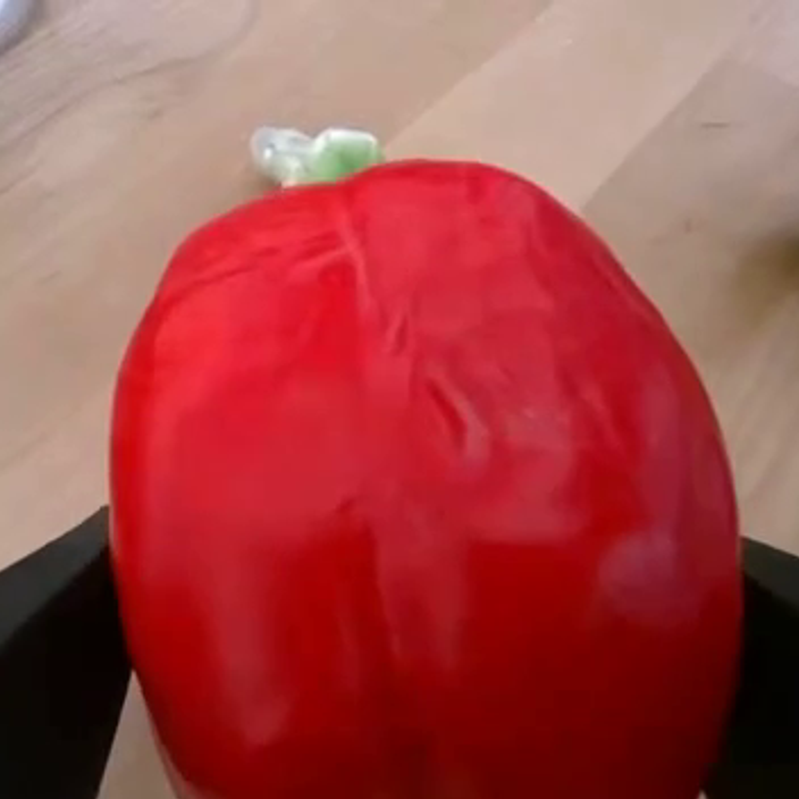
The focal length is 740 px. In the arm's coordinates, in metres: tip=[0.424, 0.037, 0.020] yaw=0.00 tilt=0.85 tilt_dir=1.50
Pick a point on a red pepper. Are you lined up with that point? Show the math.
Red pepper: at (425, 491)
Spot straight below the gripper: (373, 544)
Error right in the picture ≈ -0.003 m
Error up in the picture ≈ -0.010 m (as if seen from straight overhead; perspective puts the point's pixel above the landing spot)
Picture right, in the arm's axes = (cos(yaw), sin(yaw)) = (cos(0.00), sin(0.00)) = (1.000, 0.000)
Picture up, in the arm's axes = (-sin(yaw), cos(yaw)) = (0.000, 1.000)
Move = error right * picture right + error up * picture up = -0.003 * (1.000, 0.000) + (-0.010) * (0.000, 1.000) = (-0.003, -0.010) m
Target = tip + move = (0.424, 0.037) + (-0.003, -0.010) = (0.421, 0.027) m
Length of the move = sqrt((-0.003)^2 + (-0.010)^2) = 0.010 m
Lined up (within 0.02 m)? 0.010 < 0.02, so yes
